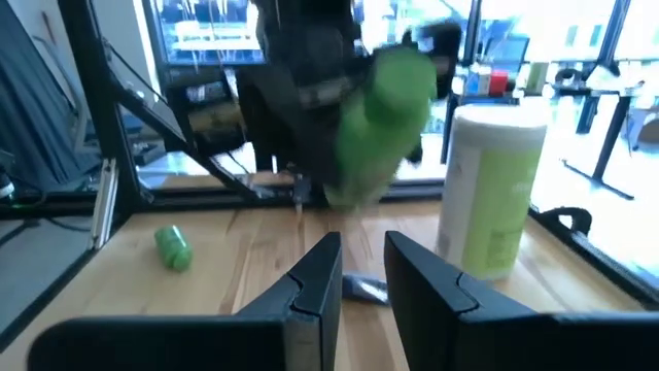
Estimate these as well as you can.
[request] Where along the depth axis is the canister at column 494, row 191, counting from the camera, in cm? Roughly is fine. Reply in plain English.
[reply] The camera depth at the canister at column 494, row 191 is 38 cm.
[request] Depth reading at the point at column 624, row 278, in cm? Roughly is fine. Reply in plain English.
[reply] In this image, the depth of the point at column 624, row 278 is roughly 42 cm.
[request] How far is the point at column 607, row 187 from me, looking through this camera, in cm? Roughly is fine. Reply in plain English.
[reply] In this image, the depth of the point at column 607, row 187 is roughly 265 cm.
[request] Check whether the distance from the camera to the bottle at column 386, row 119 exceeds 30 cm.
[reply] No
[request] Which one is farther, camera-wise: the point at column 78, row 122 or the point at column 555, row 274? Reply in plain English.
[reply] Checking the point at column 78, row 122 against the point at column 555, row 274, the farther from the camera turns out to be the point at column 78, row 122.
